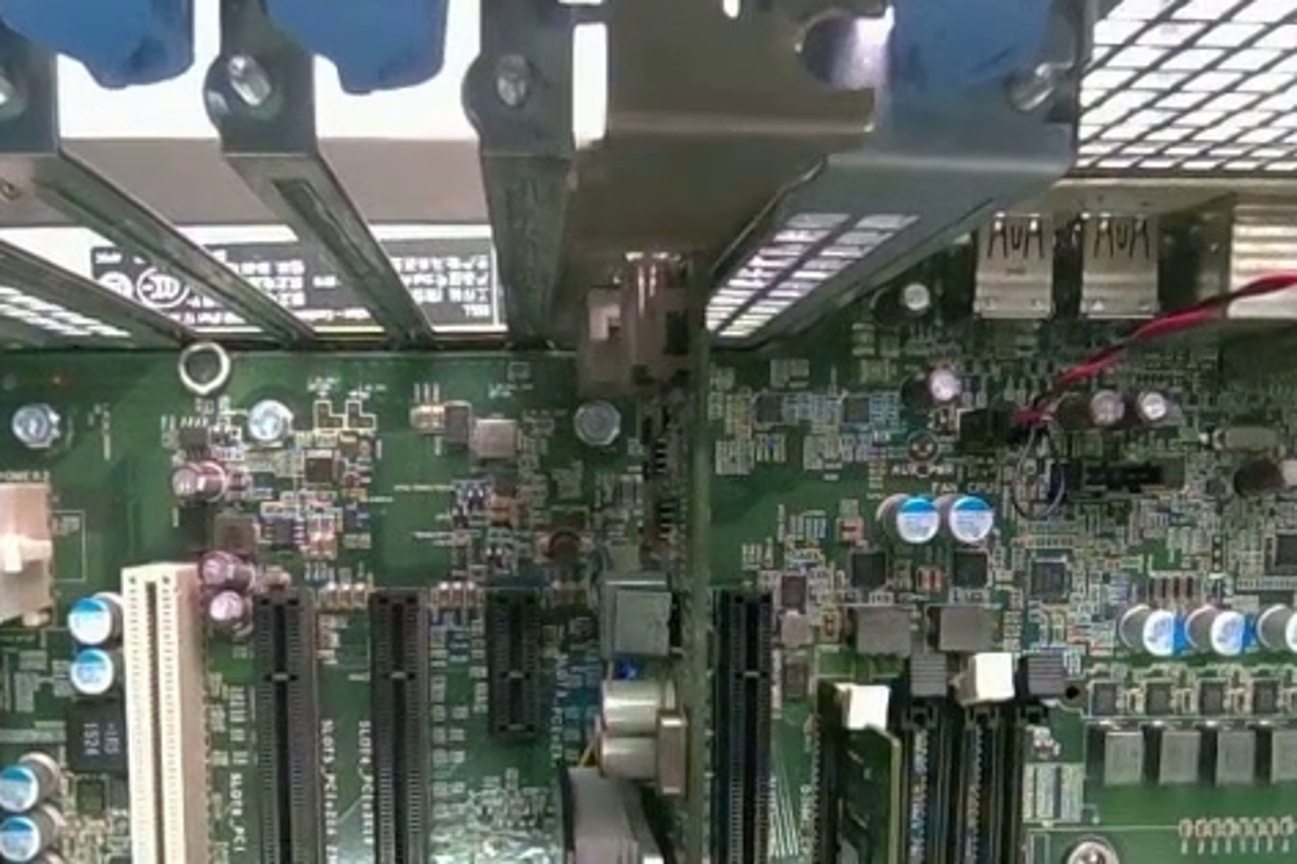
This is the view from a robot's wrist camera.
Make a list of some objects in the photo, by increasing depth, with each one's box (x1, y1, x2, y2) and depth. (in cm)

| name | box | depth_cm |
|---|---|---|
| blue silver capacitor | [877, 494, 943, 546] | 18.8 |
| blue silver capacitor | [935, 494, 995, 546] | 18.8 |
| blue silver capacitor | [66, 592, 123, 647] | 18.9 |
| blue silver capacitor | [69, 647, 118, 697] | 19.0 |
| black expansion slot | [485, 587, 543, 741] | 19.3 |

